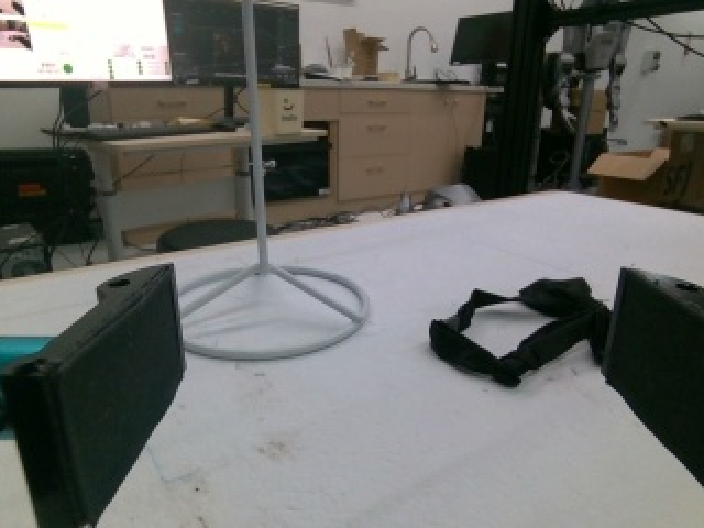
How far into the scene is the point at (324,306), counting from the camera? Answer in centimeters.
32.1 cm
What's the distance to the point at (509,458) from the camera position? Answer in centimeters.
18.9 cm
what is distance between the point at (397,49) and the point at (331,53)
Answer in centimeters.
52.6 cm
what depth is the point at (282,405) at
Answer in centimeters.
21.8 cm
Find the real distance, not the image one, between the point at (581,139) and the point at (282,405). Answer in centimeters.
376.9 cm
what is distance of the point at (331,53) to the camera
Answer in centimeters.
302.0 cm
